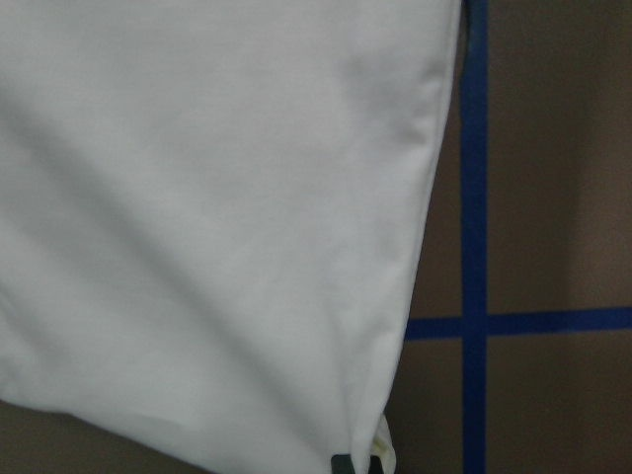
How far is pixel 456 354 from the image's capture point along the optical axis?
0.194m

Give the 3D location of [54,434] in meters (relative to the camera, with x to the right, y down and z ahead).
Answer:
(-0.125, 0.094, 0.216)

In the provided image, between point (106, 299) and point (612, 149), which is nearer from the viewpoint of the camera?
point (612, 149)

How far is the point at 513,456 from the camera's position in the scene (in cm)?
20.3

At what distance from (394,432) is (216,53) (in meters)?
0.175

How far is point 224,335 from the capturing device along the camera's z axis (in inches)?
6.99

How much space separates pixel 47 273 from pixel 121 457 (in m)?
0.095

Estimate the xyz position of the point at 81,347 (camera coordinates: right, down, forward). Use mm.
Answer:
(-98, 47, 190)

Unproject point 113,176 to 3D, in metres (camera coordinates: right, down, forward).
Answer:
(-0.079, -0.023, 0.176)

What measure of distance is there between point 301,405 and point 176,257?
0.242 ft

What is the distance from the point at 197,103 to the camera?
17.3 centimetres

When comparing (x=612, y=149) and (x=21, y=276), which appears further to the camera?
(x=21, y=276)

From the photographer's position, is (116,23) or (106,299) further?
(106,299)

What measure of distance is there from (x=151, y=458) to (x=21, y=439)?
65 millimetres

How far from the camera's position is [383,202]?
0.171 m

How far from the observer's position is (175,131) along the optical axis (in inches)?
6.88

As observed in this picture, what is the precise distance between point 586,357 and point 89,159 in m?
0.216

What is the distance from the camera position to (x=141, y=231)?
178mm

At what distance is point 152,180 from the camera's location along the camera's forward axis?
175 millimetres

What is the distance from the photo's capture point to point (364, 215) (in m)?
0.172

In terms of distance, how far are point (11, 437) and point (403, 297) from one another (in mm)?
200
